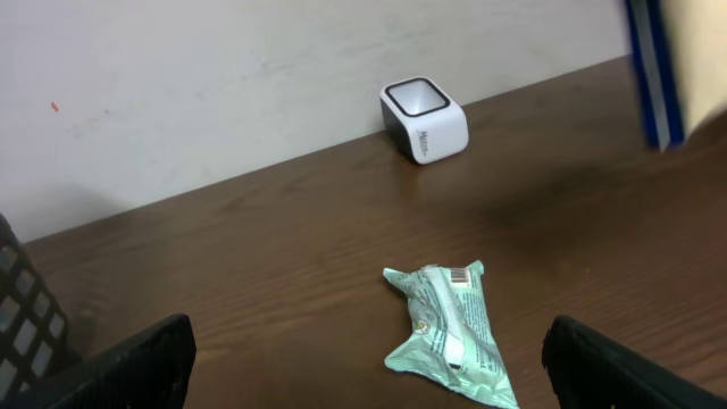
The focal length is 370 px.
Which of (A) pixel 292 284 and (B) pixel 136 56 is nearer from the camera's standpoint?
(A) pixel 292 284

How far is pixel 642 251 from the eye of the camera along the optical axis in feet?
1.021

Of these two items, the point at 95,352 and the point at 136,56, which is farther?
the point at 136,56

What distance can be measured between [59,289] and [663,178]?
67.1 centimetres

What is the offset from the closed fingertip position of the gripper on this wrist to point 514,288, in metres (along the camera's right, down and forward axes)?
(0.123, 0.034, 0.208)

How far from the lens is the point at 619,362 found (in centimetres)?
6.8

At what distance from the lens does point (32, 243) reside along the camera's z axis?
508 millimetres

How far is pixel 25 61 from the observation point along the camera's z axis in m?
0.434

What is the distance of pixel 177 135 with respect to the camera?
52.3 cm

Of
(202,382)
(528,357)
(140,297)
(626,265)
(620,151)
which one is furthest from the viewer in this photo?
(620,151)

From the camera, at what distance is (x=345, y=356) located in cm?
27.7

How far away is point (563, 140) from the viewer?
49.4cm

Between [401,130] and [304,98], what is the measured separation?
0.166 m

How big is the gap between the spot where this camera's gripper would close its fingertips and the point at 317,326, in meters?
0.223

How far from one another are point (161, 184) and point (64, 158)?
0.394 feet

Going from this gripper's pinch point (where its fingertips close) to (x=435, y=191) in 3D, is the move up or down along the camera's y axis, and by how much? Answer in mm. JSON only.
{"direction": "up", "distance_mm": 50}

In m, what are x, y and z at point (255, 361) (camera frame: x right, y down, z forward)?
(-0.086, 0.122, 0.285)

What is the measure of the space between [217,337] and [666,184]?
0.463 metres

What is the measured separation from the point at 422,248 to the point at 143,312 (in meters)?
0.276

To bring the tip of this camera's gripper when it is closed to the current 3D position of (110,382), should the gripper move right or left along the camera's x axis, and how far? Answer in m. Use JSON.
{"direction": "left", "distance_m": 0.048}

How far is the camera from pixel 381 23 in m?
0.550

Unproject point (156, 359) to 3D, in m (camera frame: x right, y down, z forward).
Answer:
(-0.048, 0.036, 0.084)

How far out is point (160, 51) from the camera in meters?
0.473

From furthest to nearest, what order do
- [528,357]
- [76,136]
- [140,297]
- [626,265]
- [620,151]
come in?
[76,136] > [620,151] > [140,297] > [626,265] > [528,357]

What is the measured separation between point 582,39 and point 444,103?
1.289ft

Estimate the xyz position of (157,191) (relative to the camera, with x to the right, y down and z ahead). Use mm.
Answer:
(-311, -21, 547)

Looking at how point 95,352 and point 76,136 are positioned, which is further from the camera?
point 76,136
